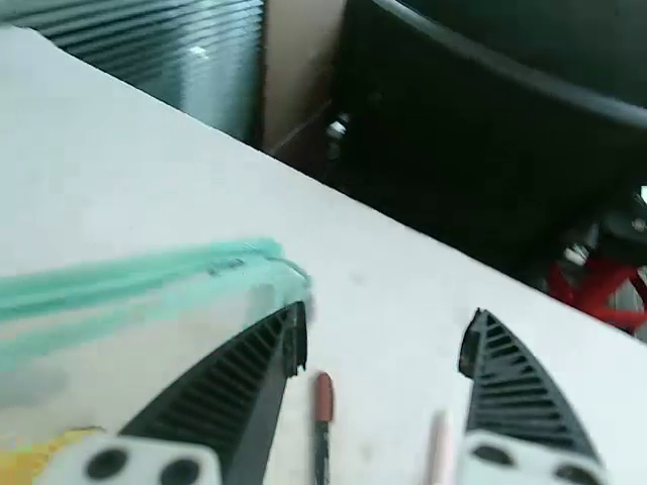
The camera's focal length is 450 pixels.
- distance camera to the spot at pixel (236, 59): 46 in
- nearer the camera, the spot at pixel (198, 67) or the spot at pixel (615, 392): the spot at pixel (615, 392)
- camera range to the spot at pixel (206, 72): 44 in
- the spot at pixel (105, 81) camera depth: 24 in
